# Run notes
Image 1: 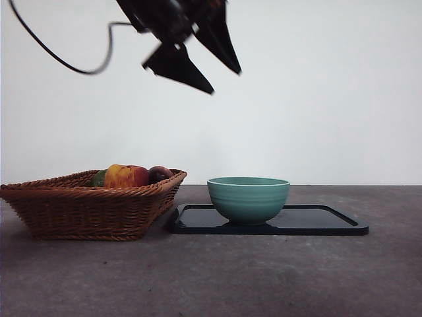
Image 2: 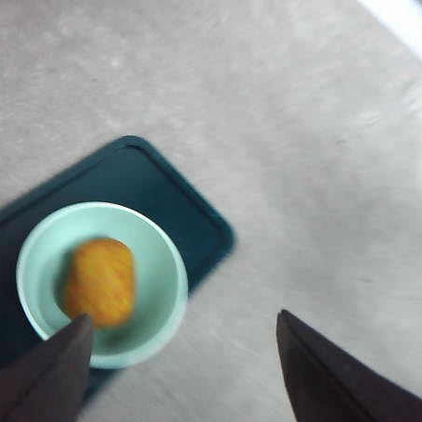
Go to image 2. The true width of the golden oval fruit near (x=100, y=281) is 55 mm.
